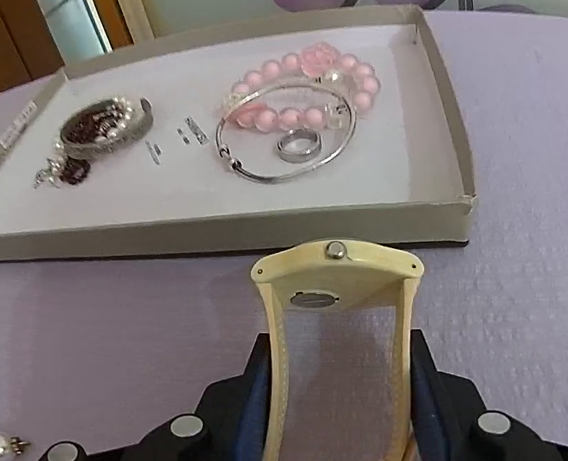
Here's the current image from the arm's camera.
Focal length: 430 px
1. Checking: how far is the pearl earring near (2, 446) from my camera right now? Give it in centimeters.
13.0 cm.
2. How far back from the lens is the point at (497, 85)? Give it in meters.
0.222 m.
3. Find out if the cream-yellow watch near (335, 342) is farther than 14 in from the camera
No.
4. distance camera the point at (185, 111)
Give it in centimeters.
26.1 cm.
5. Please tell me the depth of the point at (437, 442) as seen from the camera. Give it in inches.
2.9 in.
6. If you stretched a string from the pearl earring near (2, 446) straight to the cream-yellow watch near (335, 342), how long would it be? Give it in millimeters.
146 mm.
